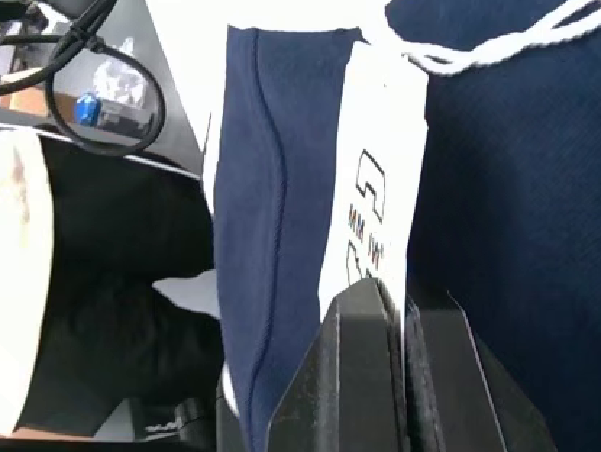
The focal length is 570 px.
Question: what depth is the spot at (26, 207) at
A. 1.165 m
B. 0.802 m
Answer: B

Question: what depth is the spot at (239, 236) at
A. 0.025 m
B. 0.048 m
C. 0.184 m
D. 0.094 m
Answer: C

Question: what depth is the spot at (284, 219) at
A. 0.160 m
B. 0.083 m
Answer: A

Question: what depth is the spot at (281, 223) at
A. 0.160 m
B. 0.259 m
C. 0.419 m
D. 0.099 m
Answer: A

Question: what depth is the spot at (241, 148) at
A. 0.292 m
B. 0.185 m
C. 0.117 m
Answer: B

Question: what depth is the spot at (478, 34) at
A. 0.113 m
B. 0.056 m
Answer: A

